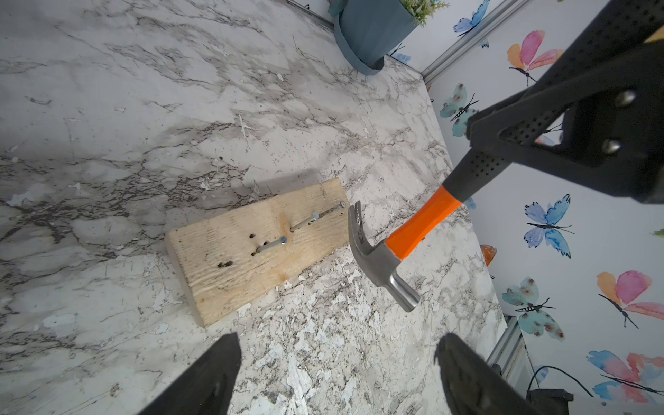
left shift needed to align gripper with the nail at pixel [314, 217]?
Yep.
how far is the nail at pixel [314, 217] in front of gripper along the direction its pointing
7.0 inches.
What is the Euclidean distance from the gripper fingertips to the wooden board at pixel [215, 241]?
6.1 inches.
